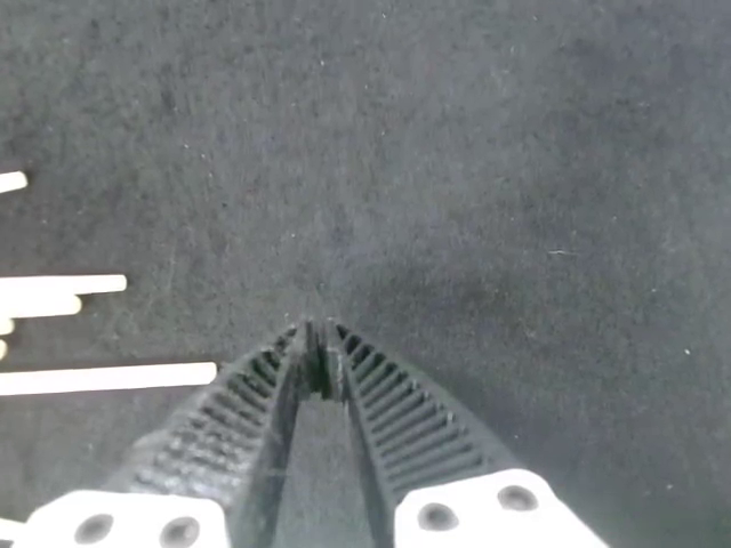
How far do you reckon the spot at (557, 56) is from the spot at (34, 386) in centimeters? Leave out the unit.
18.5
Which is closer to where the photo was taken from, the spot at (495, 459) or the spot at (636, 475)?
spot at (495, 459)
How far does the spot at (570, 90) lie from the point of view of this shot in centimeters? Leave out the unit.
16.2
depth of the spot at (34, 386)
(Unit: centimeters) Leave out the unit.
14.8
